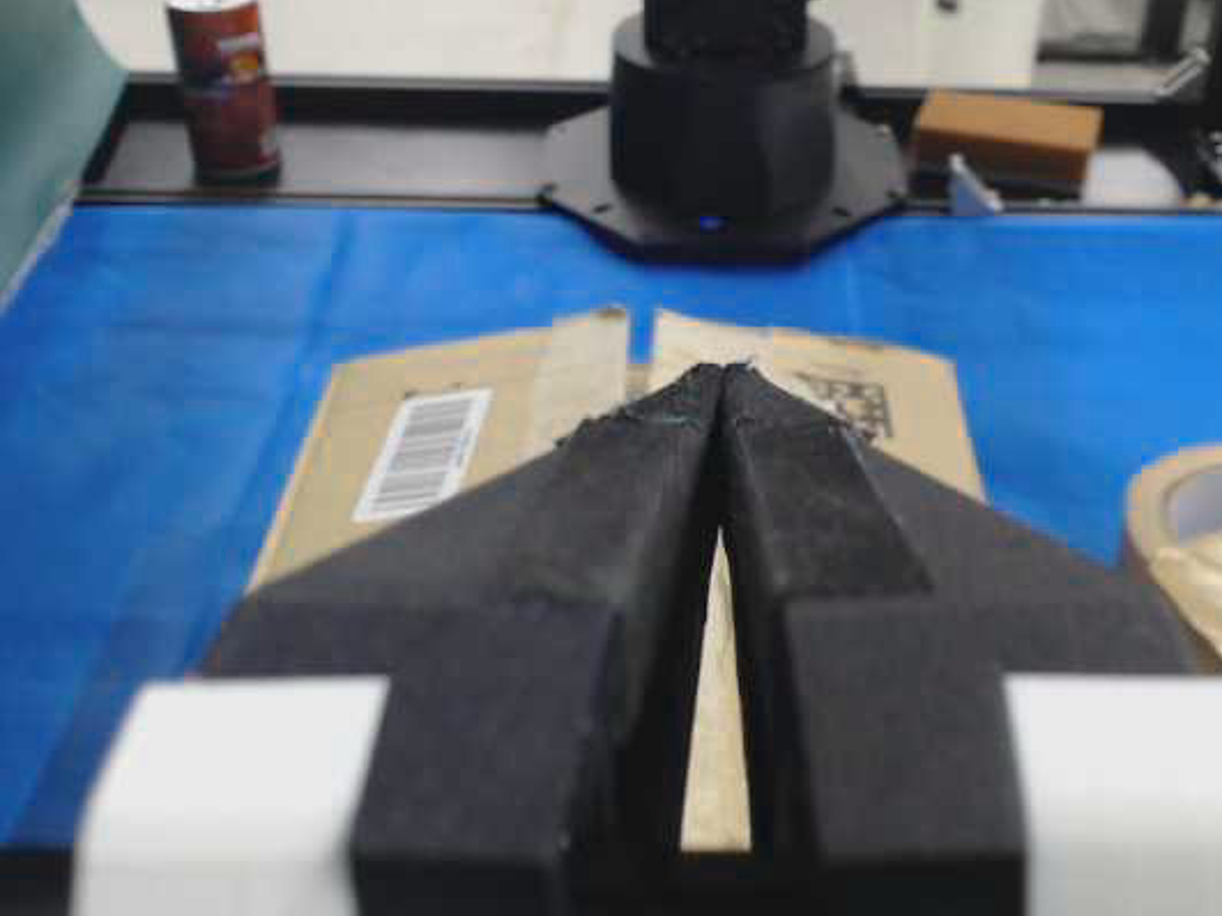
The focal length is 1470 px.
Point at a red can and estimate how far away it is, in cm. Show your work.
Location: (222, 74)
Endpoints: (182, 97), (270, 82)
Size in the image = sqrt((270 - 182)**2 + (97 - 82)**2) = 89 px
Real size ~ 4.9 cm
Distance from the camera = focal length * real size / size in the image = 1470 * 4.9 / 89 = 80.9 cm
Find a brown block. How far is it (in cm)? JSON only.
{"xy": [1011, 132], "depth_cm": 85.2}
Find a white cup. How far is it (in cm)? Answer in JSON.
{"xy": [983, 14], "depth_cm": 236.8}
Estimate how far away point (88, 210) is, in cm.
78.1
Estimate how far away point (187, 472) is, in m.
0.609
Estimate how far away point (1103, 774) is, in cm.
6.4
